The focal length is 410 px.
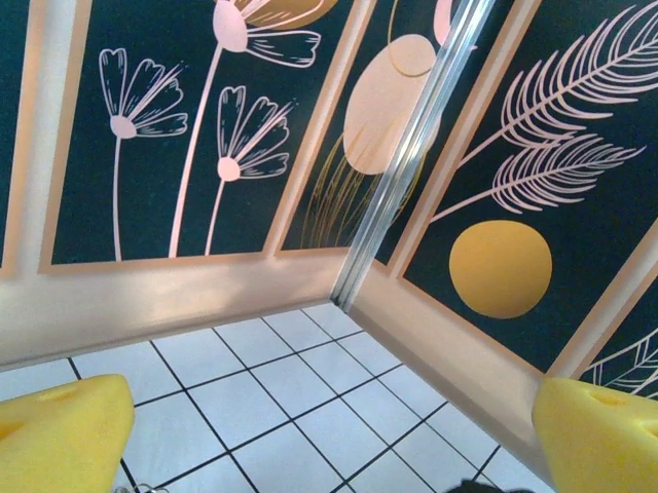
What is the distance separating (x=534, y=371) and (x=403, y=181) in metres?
0.421

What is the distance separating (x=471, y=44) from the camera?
730 mm

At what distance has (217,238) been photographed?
59.5 cm

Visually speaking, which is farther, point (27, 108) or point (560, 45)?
point (560, 45)

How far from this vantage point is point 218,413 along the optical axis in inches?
19.41

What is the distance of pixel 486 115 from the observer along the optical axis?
0.724 meters

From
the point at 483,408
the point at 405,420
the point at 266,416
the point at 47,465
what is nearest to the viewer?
the point at 47,465

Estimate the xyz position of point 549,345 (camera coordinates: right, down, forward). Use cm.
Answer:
(37.3, 16.2, 67.7)

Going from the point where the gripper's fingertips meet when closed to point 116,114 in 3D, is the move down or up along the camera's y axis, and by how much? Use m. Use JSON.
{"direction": "up", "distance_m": 0.171}

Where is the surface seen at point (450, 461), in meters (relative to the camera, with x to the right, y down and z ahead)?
(0.174, 0.300, 0.569)

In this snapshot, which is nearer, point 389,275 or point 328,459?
point 328,459

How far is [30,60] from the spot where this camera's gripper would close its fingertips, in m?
0.404

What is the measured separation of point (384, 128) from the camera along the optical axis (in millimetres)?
742

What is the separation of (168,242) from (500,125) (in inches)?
22.89

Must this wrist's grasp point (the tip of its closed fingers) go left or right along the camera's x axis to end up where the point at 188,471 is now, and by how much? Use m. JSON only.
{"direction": "left", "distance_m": 0.143}

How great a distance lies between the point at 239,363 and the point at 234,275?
14.4cm

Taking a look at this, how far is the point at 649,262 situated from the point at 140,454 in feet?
2.333

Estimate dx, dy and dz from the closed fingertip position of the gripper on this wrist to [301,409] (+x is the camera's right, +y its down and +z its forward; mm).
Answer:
(-36, 184, 457)

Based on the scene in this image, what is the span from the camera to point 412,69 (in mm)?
712

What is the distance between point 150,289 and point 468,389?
0.588m

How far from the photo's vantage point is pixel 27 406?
0.246ft

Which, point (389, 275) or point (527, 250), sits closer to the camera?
point (527, 250)

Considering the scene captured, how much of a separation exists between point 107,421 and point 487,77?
2.605ft

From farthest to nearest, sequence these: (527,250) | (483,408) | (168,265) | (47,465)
(483,408), (527,250), (168,265), (47,465)

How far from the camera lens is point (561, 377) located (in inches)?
26.27

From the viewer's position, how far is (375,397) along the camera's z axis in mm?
633

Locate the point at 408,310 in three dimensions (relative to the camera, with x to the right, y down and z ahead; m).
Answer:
(0.168, 0.128, 0.838)
